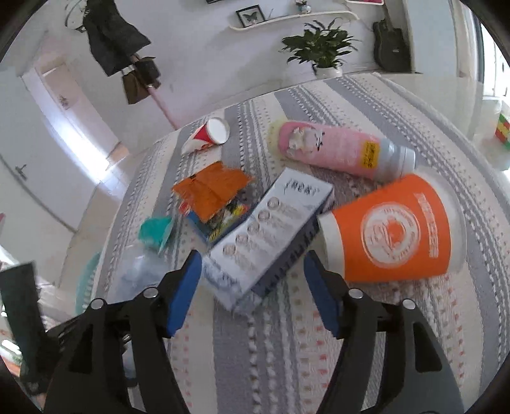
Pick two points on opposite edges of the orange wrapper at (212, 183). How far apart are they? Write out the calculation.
Physical size ~ 7.2 cm
Endpoints: (188, 206), (229, 168)
Apparent size = sqrt((229 - 188)**2 + (206 - 168)**2) = 56 px
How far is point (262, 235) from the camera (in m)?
0.161
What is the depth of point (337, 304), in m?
0.068
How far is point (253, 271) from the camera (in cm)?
14.3
